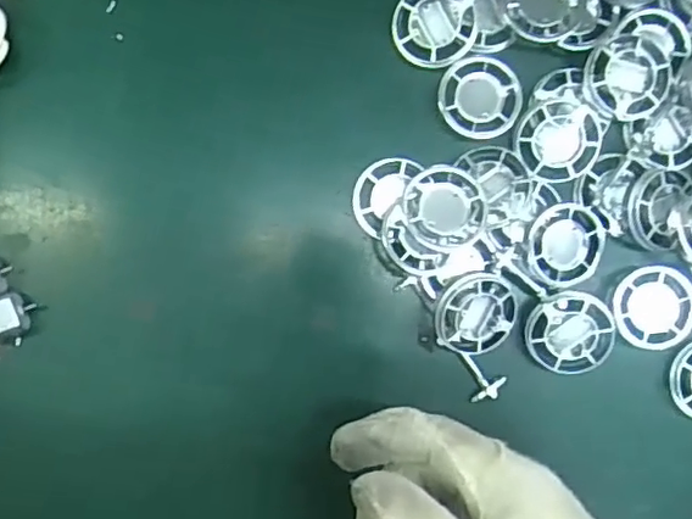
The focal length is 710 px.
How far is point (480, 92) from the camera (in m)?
0.333
